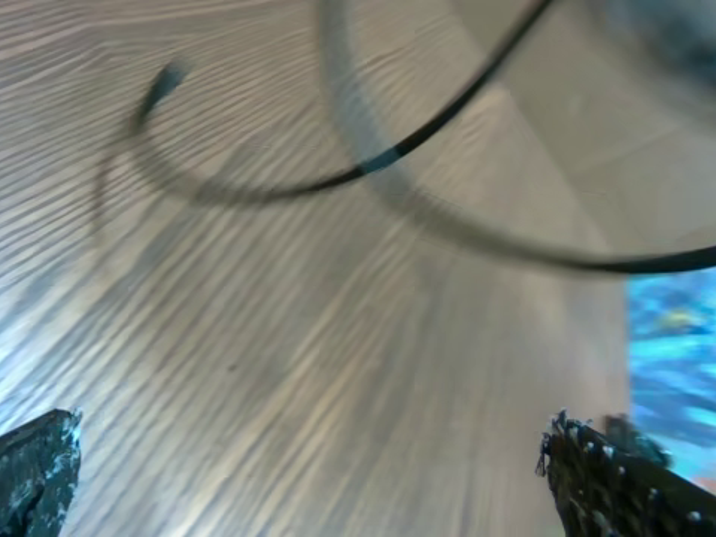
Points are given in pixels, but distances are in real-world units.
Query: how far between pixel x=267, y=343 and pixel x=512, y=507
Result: My estimate is 25.4 cm.
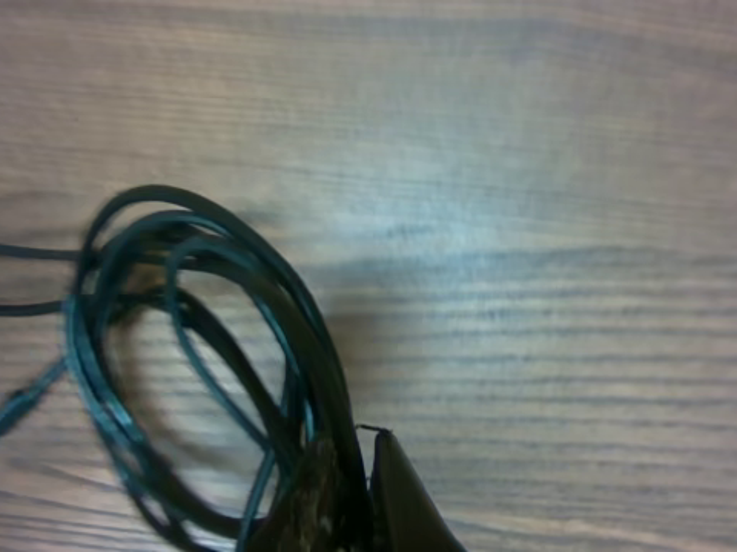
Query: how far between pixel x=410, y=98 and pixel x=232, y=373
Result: My estimate is 14.5 cm.
